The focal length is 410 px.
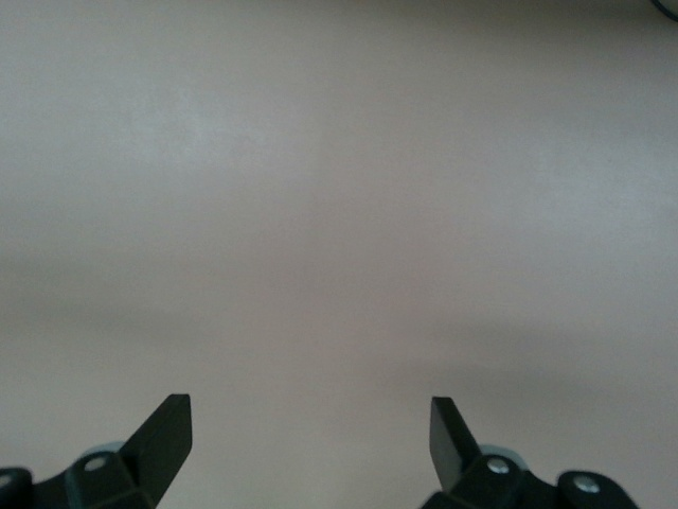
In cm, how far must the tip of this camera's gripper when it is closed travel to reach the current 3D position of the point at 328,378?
44.5

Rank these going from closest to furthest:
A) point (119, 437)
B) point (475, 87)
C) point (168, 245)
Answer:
point (475, 87) < point (168, 245) < point (119, 437)

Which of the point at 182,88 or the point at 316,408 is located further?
the point at 316,408

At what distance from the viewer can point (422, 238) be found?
565 millimetres

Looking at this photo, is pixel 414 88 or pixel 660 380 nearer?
pixel 414 88

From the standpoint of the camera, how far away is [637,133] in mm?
540

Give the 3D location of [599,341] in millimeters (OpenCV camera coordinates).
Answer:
(364, 121, 575)

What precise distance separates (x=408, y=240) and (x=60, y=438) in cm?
60.0

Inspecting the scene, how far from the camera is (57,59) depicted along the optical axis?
548mm

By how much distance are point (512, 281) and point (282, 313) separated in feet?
1.066

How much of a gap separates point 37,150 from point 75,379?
333mm

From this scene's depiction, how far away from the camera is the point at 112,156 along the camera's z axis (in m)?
0.562

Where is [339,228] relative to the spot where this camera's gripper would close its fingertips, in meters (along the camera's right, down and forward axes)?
(0.008, -0.098, 0.402)

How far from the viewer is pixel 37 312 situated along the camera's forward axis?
592 millimetres

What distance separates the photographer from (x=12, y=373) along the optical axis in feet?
1.984

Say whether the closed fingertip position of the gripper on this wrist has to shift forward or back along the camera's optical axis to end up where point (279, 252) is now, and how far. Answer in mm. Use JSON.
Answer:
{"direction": "forward", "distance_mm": 409}

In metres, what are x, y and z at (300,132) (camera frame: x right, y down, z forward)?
(-0.056, -0.167, 0.552)

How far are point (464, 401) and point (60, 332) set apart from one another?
1.961 ft

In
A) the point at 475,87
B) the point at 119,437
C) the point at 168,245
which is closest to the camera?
the point at 475,87

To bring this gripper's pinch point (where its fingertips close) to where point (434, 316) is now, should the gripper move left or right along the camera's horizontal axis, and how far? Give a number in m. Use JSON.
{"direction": "right", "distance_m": 0.142}

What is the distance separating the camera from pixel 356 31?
1.752ft

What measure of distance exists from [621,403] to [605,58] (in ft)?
1.563

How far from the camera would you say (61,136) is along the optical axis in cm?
56.1

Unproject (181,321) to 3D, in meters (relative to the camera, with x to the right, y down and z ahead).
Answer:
(-0.230, 0.095, 0.589)

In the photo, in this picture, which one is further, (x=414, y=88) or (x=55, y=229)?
(x=55, y=229)

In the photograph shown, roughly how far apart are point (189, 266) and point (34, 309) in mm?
241

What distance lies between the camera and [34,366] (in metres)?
0.603
